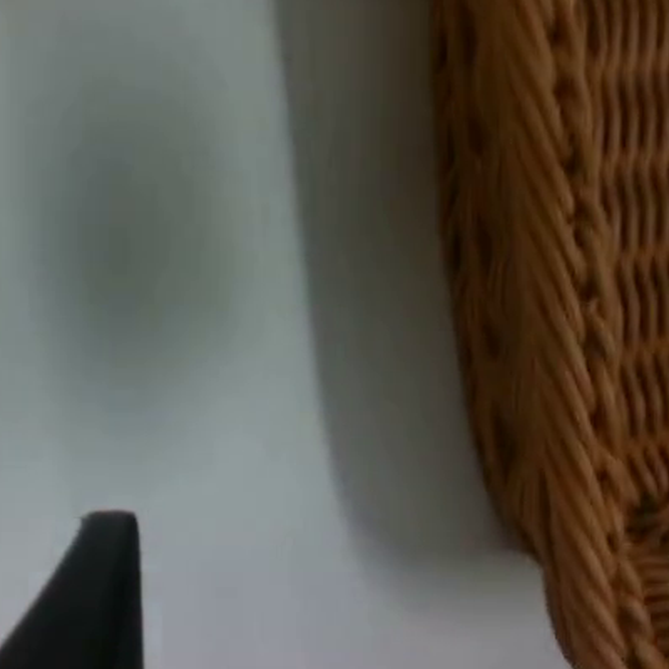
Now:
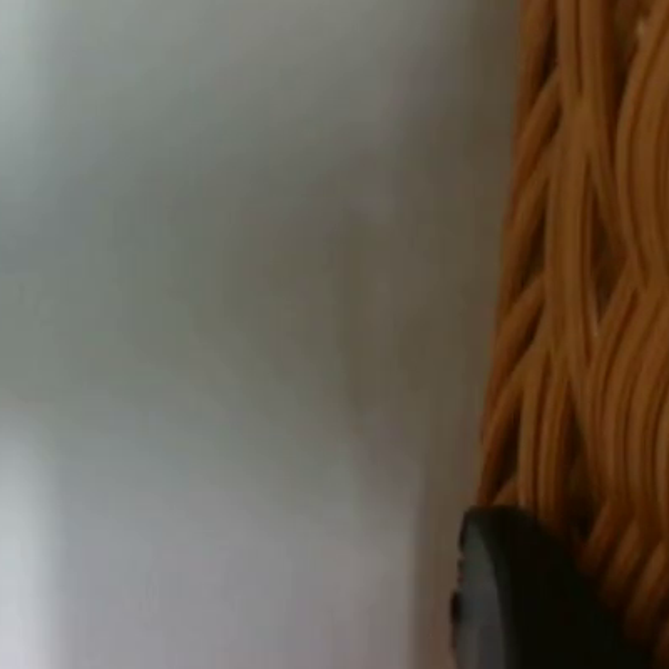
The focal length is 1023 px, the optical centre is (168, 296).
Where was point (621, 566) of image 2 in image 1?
on the gripper
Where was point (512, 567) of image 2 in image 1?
on the gripper
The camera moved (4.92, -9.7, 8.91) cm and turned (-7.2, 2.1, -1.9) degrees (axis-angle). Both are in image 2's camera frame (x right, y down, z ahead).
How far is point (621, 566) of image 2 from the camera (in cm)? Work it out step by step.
In image 1: it moves with the camera, so can't triangulate
Depth: about 10.0 cm
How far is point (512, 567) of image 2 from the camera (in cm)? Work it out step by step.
In image 1: it moves with the camera, so can't triangulate
Depth: about 10.3 cm
